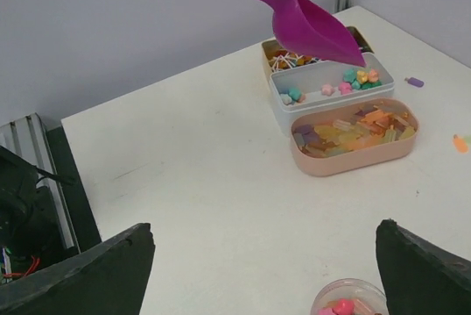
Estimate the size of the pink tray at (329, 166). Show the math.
True span ≈ 19.8 cm
Opposite edges: (291, 151), (417, 121)
Span in the image = √((417 − 291)² + (151 − 121)²) = 130 px
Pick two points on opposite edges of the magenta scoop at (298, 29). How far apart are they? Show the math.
True span ≈ 5.1 cm
Opposite edges: (284, 47), (317, 6)
Span in the image = √((317 − 284)² + (47 − 6)²) = 53 px
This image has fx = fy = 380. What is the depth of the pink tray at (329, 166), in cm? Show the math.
Distance from the camera = focal length × true span ÷ span in the image = 380 × 19.8 ÷ 130 = 57.9 cm
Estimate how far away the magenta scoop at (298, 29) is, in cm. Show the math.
Distance from the camera = focal length × true span ÷ span in the image = 380 × 5.1 ÷ 53 = 36.6 cm
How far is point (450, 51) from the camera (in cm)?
73.0
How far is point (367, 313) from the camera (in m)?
0.398
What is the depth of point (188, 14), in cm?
75.5
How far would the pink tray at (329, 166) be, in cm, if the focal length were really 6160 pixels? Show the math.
Distance from the camera = focal length × true span ÷ span in the image = 6160 × 19.8 ÷ 130 = 938.2 cm
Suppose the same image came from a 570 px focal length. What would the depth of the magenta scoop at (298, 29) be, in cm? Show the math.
Distance from the camera = focal length × true span ÷ span in the image = 570 × 5.1 ÷ 53 = 54.8 cm
